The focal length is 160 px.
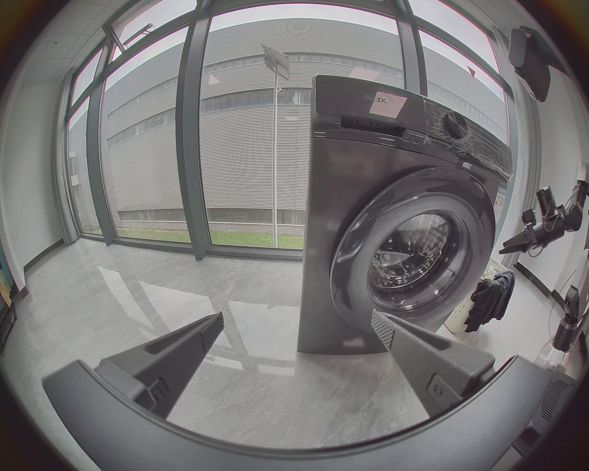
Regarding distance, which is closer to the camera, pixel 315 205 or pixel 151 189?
pixel 315 205

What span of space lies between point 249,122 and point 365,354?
1365 mm

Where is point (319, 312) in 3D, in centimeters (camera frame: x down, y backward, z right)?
(21.4, -41.7, 7.0)

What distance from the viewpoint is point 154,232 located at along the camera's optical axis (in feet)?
4.045

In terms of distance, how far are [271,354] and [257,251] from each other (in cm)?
76.4

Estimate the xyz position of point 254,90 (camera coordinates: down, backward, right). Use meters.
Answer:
(-0.902, -0.766, -0.244)

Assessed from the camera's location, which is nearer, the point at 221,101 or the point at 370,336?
the point at 370,336

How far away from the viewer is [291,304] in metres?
0.799

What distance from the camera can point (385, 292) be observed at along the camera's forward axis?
43.6cm

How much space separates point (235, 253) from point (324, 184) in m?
1.061

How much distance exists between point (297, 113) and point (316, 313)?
1041mm

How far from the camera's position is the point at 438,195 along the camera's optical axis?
0.241 meters

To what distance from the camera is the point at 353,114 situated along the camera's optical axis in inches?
8.43

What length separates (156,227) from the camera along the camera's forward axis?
1.206 meters

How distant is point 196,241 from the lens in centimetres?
107.1

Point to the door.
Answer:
(418, 258)

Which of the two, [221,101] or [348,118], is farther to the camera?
[221,101]

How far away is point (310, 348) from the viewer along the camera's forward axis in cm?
51.6
